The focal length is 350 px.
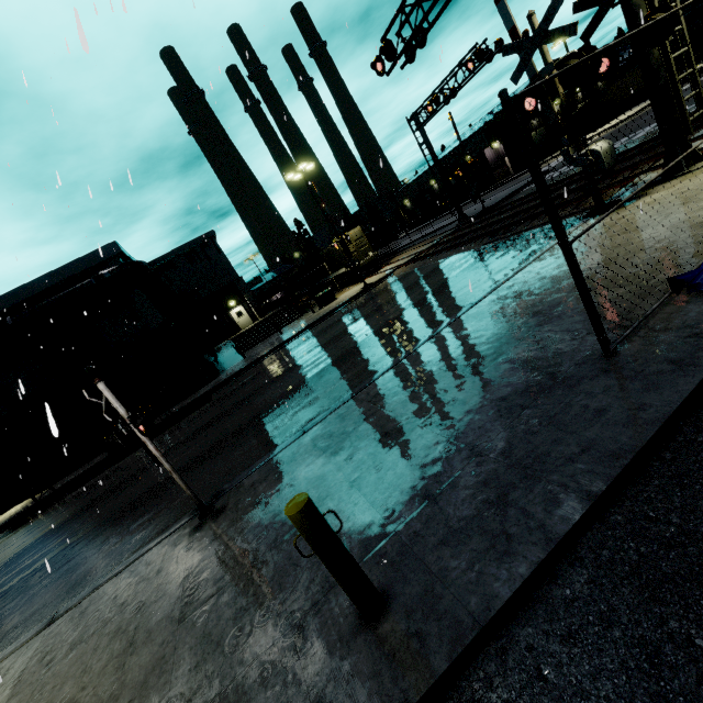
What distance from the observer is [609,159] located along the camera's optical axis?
29.0 ft

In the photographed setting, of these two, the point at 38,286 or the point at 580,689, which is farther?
the point at 38,286

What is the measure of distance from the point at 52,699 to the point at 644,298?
8871mm

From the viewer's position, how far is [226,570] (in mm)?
4434

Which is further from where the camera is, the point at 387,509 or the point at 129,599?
the point at 129,599

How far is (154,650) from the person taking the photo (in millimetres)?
3857

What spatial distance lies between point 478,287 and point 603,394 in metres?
7.49

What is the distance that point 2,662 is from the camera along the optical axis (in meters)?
5.41

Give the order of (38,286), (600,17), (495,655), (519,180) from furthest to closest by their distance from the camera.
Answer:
(519,180)
(38,286)
(600,17)
(495,655)

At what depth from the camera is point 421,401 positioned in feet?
18.4

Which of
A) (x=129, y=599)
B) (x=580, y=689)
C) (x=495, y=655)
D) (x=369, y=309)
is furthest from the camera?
(x=369, y=309)

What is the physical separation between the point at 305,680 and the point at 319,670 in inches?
4.7

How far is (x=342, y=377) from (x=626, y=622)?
813cm

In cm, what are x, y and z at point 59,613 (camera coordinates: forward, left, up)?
(579, 480, -431)

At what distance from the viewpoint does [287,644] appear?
305cm

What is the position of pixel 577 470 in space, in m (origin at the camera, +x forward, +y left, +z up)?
(3.03, -1.94, -1.03)

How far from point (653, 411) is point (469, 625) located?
243 centimetres

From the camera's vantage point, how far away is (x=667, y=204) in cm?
746

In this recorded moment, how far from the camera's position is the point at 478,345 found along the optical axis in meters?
6.32

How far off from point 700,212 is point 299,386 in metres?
10.3

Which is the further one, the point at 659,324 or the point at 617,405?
the point at 659,324

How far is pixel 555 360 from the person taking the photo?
182 inches

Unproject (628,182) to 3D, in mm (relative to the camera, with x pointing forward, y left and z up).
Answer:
(11398, -8994, 5468)
